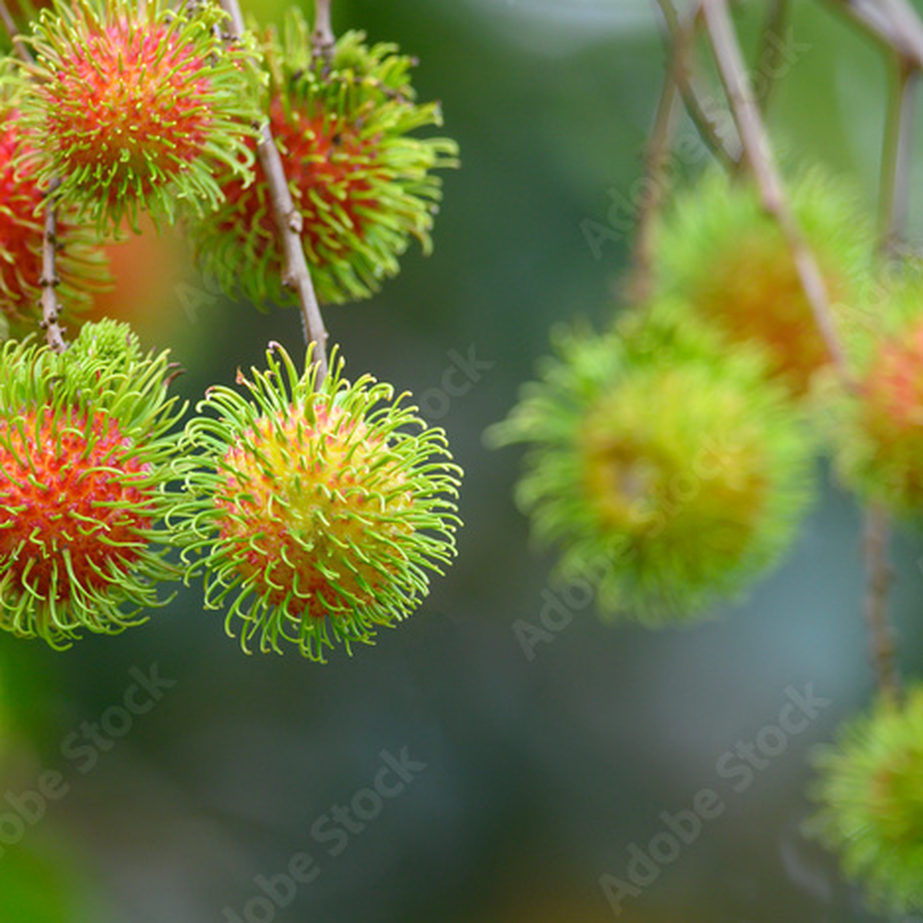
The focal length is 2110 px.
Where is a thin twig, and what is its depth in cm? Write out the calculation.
Location: (880, 600)
Edge pixels: (874, 505), (886, 695)
Apparent size = √((886 - 874)² + (695 - 505)²) = 190 px
Actual size ≈ 3.7 cm
Distance from the camera = focal length × actual size / apparent size = 2110 × 3.7 / 190 = 41.1 cm
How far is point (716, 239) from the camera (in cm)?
46.9
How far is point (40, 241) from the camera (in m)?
0.333
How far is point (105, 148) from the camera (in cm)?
30.5
